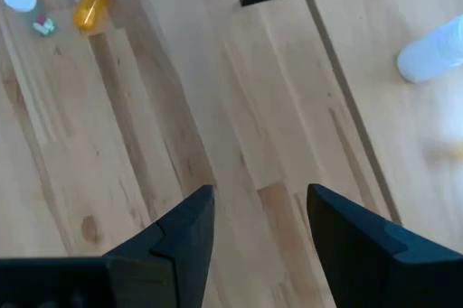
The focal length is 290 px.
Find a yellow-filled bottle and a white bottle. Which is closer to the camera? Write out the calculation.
Yellow-filled bottle: at (92, 4), depth ≈ 34.4 cm
White bottle: at (462, 40), depth ≈ 20.1 cm
Depths: 20.1 < 34.4
Answer: white bottle
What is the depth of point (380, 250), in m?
0.062
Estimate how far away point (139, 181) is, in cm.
34.3
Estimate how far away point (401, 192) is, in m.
0.245
